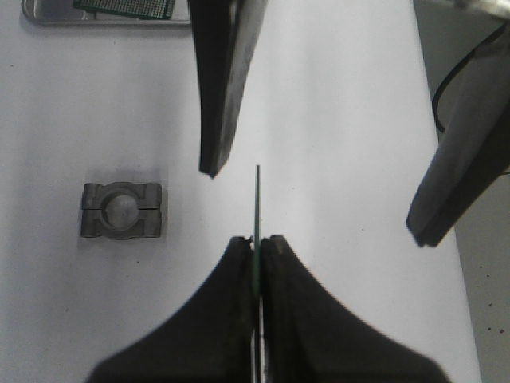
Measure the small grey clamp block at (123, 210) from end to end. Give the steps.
True size ≈ 5.3 cm
Edge pixels: (82, 209), (160, 211)
Size in the image = √((160 − 82)² + (211 − 209)²) = 78 px
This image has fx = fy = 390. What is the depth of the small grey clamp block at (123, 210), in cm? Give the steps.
Distance = focal length × true size / size in the image = 390 × 5.3 / 78 = 26.5 cm
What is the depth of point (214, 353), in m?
0.060
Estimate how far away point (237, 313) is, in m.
0.079
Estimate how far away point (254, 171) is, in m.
0.296
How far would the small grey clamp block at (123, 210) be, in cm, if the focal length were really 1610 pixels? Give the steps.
Distance = focal length × true size / size in the image = 1610 × 5.3 / 78 = 109.4 cm
